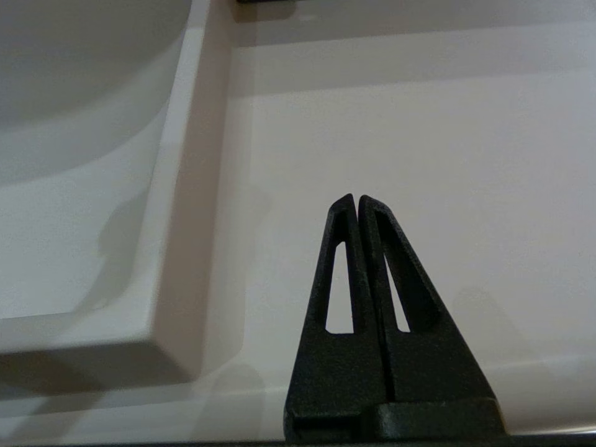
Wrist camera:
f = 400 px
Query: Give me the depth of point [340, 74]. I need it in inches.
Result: 14.1
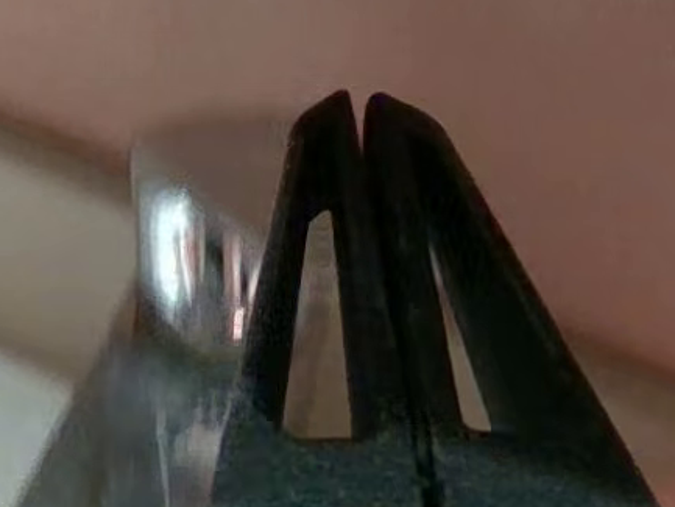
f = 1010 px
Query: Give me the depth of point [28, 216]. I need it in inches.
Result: 11.4
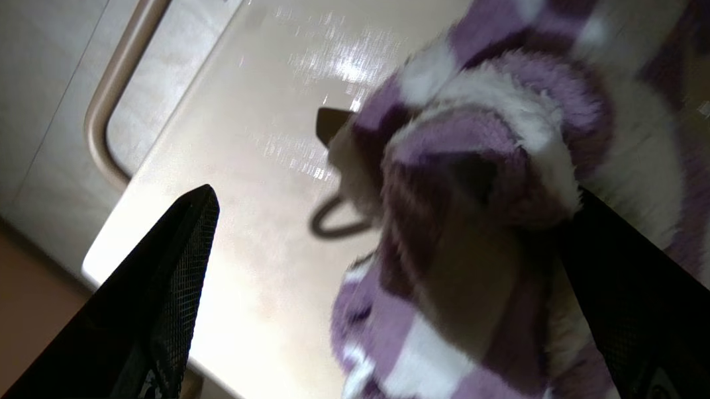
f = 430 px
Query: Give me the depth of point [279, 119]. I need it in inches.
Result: 7.6
